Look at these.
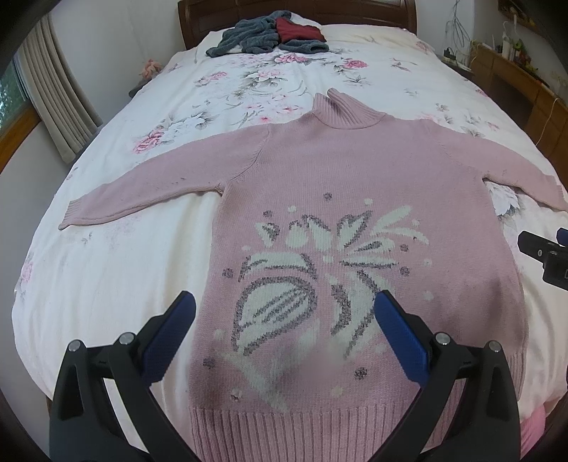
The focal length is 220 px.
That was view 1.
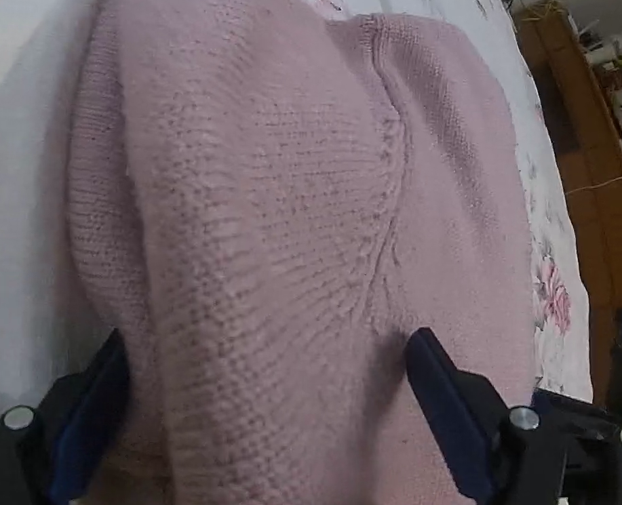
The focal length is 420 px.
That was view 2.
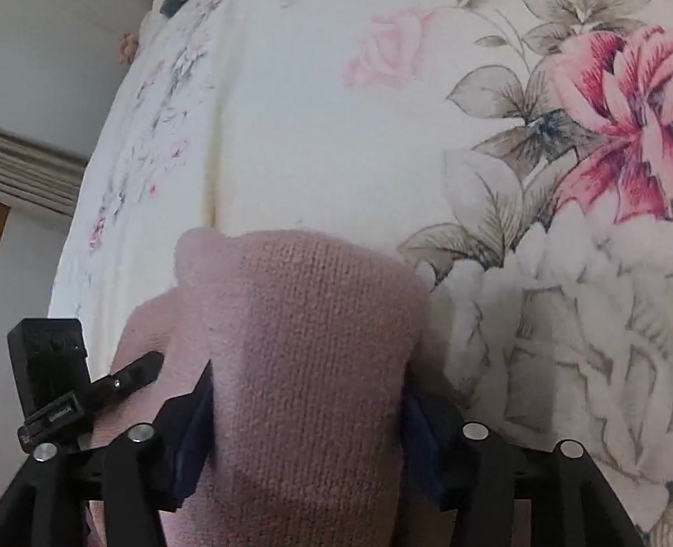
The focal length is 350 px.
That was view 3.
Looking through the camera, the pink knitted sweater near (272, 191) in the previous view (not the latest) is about 0.089 m away.
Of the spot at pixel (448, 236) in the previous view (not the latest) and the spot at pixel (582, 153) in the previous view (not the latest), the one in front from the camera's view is the spot at pixel (448, 236) in the previous view (not the latest).
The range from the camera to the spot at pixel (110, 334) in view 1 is 0.200 m.
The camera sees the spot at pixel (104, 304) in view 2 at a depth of 0.086 m.
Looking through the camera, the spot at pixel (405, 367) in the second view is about 0.114 m away.
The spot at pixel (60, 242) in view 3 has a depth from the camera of 1.172 m.
